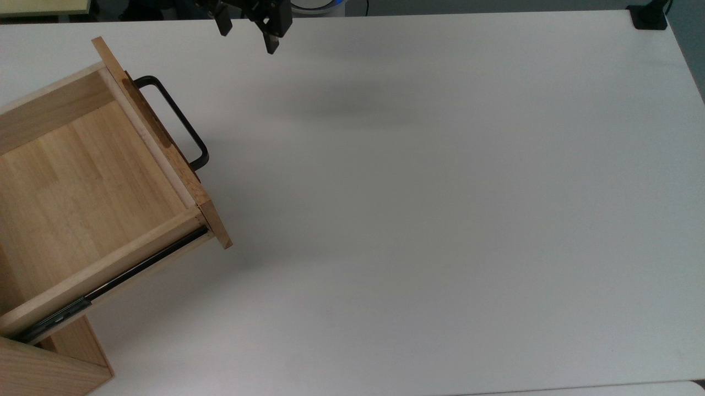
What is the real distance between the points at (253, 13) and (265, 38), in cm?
4.6
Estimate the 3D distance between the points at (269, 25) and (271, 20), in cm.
0.9
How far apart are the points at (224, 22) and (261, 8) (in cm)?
8.4
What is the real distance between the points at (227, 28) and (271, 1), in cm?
13.5
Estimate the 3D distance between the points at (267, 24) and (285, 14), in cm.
3.7
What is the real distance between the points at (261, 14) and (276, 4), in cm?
4.6
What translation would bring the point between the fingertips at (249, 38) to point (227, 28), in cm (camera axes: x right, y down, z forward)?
-3.2, -1.5, 0.3
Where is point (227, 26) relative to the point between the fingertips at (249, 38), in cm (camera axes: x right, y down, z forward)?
-3.1, -1.7, 0.1
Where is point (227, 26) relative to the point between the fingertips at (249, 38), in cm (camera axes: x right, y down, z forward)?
-3.1, -1.8, 0.2
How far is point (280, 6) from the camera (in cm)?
57.6
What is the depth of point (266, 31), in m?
0.622
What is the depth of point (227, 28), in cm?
67.9
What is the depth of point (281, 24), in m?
0.599
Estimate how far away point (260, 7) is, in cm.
61.2
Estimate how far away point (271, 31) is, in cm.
62.2
